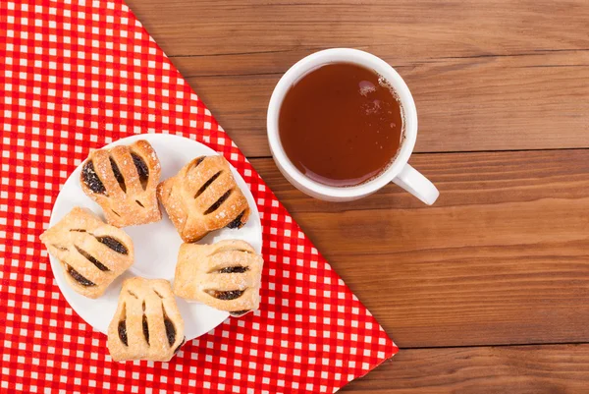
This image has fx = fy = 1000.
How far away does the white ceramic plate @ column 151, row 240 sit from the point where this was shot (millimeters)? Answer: 767 millimeters.
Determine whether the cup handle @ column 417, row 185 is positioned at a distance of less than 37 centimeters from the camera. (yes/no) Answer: No.
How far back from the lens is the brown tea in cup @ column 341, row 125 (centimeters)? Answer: 71.8 centimeters.
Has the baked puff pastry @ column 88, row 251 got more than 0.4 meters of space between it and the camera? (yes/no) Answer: Yes.
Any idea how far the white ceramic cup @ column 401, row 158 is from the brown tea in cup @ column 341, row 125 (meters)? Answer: 0.050 meters.
